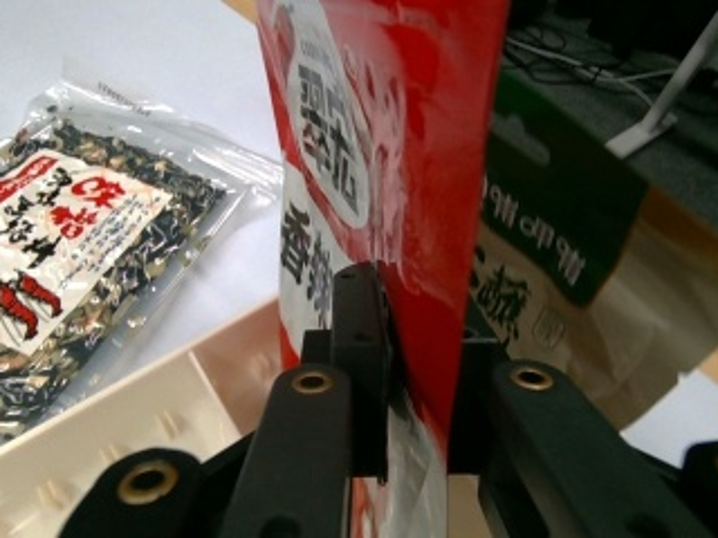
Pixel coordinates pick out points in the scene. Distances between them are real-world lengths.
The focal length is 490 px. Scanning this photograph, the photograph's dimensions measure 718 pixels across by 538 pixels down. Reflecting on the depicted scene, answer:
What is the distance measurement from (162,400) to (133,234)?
11.3 cm

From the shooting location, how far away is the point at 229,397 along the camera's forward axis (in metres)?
0.23

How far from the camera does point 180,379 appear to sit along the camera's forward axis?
208mm

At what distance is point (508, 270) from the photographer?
0.453 feet

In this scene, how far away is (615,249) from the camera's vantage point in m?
0.11

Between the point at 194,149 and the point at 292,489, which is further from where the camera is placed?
the point at 194,149

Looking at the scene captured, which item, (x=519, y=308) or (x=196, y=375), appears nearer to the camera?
(x=519, y=308)

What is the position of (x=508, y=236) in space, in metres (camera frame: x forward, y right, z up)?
(0.133, 0.041, 0.009)

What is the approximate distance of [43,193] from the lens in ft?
0.95

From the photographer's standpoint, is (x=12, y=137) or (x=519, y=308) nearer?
(x=519, y=308)

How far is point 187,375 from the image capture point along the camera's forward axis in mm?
209

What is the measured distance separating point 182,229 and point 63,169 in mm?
94

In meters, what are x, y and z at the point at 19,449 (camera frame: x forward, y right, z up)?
(0.172, -0.122, -0.065)

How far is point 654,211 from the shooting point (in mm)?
100

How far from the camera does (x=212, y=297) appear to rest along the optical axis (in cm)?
27.5

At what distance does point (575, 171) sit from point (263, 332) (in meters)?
0.16

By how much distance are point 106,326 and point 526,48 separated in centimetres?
187.9

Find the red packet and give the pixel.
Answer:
(382, 146)
